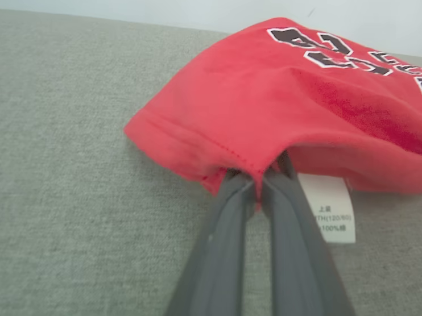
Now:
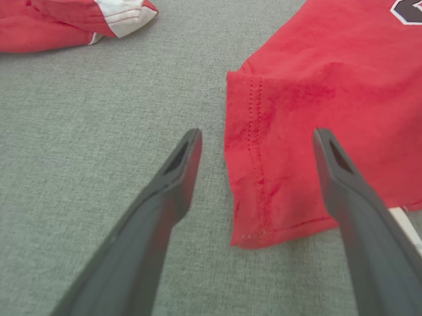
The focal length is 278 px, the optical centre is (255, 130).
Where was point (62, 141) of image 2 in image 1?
out of view
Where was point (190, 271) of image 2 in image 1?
out of view
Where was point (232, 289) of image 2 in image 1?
out of view
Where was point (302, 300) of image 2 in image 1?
out of view
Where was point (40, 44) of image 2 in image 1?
out of view
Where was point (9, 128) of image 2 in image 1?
out of view
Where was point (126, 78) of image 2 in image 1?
out of view
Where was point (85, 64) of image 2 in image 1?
out of view
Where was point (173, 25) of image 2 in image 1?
out of view
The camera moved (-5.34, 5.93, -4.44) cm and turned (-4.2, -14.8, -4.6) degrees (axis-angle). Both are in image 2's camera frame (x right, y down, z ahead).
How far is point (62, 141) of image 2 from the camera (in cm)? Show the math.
Same point in image 1: out of view, so can't triangulate
Depth ~ 15.9 cm
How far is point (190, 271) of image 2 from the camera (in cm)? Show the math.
Same point in image 1: out of view, so can't triangulate
Depth ~ 12.3 cm
